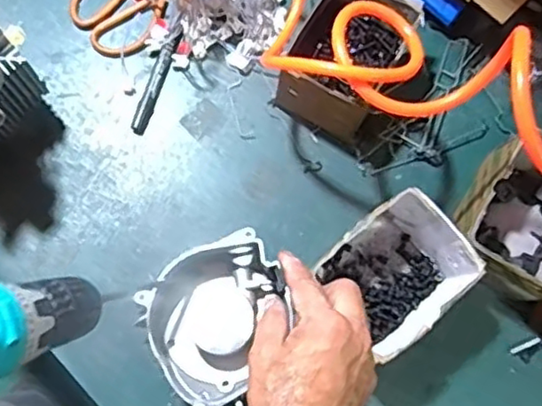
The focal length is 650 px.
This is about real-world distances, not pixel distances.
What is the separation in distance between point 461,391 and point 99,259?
1.337 feet

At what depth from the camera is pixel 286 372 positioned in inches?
16.64

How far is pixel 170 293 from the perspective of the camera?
517 mm

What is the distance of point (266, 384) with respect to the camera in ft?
1.389

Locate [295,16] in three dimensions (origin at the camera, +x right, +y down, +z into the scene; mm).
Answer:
(25, -188, 654)

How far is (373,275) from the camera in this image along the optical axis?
0.701 metres

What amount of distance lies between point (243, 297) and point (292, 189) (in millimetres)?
225

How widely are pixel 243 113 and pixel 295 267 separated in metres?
0.298

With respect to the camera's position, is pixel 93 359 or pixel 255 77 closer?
pixel 93 359

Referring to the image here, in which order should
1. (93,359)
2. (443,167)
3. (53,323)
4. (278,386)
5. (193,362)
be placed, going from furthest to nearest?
(443,167), (93,359), (193,362), (278,386), (53,323)

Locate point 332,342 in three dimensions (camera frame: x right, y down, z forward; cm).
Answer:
(3.9, 9.0, 42.3)

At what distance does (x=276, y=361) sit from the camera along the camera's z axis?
43.3 cm

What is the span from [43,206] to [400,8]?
0.441 m

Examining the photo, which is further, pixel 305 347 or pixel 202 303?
pixel 202 303

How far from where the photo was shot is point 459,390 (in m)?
0.692

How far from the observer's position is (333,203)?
2.370 ft

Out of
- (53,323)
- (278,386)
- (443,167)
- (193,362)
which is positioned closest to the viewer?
(53,323)

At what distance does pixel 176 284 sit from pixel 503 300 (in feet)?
1.214

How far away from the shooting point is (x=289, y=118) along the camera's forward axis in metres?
0.737

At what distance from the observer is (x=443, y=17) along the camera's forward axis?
742 mm

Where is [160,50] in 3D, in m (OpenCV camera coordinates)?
(-0.127, -0.174, 0.735)

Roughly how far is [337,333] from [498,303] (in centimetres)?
33.6

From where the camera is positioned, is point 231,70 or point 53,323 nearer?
point 53,323
